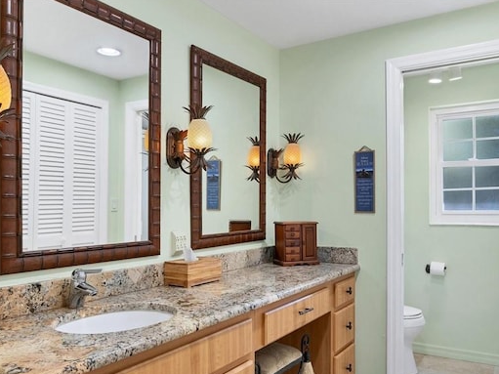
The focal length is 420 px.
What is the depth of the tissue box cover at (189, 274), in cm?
204.7
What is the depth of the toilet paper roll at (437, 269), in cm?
357.6
